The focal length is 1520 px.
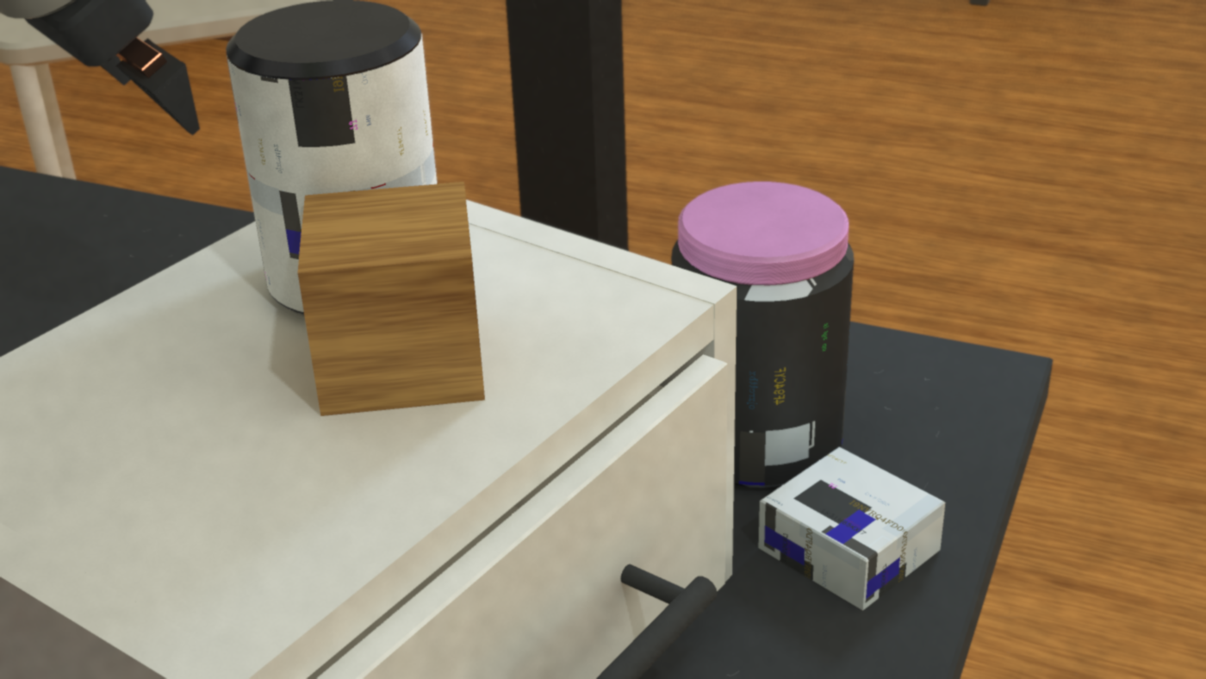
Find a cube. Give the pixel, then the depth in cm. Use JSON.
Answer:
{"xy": [390, 298], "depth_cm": 53.0}

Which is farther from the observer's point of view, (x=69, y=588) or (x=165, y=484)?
(x=165, y=484)

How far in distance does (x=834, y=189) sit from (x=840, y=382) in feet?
5.635

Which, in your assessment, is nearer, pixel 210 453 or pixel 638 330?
pixel 210 453

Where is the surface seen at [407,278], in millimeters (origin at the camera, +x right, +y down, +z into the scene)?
(-68, -21, 527)

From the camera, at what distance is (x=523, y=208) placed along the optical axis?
2.126 m

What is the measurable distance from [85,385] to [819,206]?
0.346m

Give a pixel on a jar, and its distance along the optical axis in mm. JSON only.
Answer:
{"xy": [779, 318], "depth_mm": 699}

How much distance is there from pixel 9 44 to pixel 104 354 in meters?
1.366

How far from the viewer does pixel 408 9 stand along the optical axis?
319.5 cm

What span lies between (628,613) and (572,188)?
1.509m

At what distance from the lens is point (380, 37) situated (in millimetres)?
569

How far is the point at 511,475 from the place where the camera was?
524 mm

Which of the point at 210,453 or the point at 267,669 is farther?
the point at 210,453

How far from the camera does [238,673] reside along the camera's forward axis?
44.2 cm

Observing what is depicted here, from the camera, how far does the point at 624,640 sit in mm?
606

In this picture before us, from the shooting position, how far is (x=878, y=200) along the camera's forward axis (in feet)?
7.829

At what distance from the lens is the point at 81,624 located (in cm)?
46.2

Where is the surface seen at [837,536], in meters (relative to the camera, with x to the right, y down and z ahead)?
(0.105, 0.088, 0.678)
